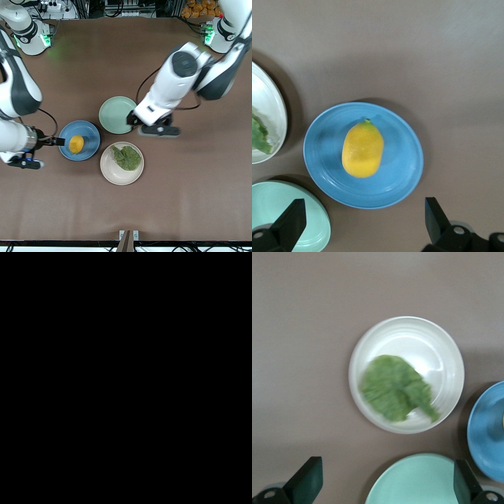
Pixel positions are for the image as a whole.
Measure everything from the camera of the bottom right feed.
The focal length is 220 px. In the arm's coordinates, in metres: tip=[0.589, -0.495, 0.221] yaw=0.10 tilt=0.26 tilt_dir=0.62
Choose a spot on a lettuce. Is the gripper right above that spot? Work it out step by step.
Lettuce: at (395, 388)
Going straight down, the gripper lands at: (367, 426)
Offset right in the image ≈ 0.048 m
Offset up in the image ≈ 0.065 m
Image right, in the arm's axes = (cos(yaw), sin(yaw)) = (cos(0.10), sin(0.10)) = (0.995, 0.100)
Image up, in the arm's axes = (-sin(yaw), cos(yaw)) = (-0.100, 0.995)
Move = offset right · image right + offset up · image up = 0.048 · (0.995, 0.100) + 0.065 · (-0.100, 0.995) = (0.041, 0.069) m
New position = tip + move = (0.589, -0.495) + (0.041, 0.069) = (0.630, -0.426) m
Length of the move = √(0.041² + 0.069²) = 0.080 m
Lined up (within 0.02 m)? 0.080 ≥ 0.02, so no
